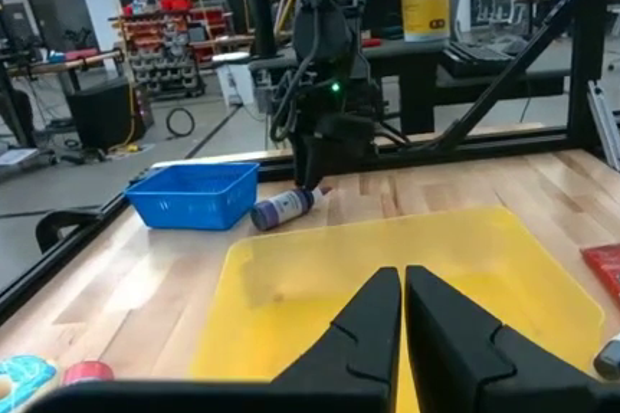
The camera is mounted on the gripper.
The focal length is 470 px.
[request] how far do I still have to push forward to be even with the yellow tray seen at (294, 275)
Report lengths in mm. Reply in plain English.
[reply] For the fingertips to be even with the yellow tray, the arm must advance 301 millimeters.
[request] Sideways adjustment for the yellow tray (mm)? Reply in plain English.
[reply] Lining my fingers up with the yellow tray takes a sideways move of 75 millimeters to the left.
